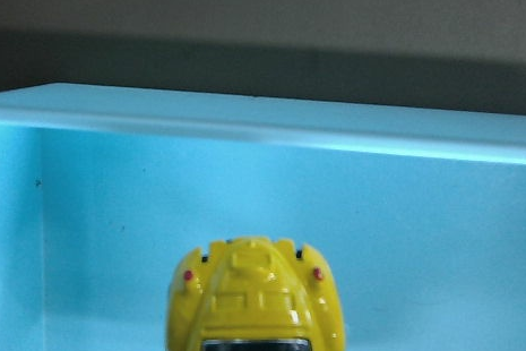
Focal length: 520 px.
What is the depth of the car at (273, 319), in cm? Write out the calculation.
True size ≈ 4.6 cm
Edge pixels: (166, 319), (343, 319)
Size in pixels = 343 − 166 = 177 px
Depth = focal length × true size / size in pixels = 520 × 4.6 / 177 = 13.5 cm
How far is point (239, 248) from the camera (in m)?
0.14
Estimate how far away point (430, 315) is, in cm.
26.1
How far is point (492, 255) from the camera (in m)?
0.25
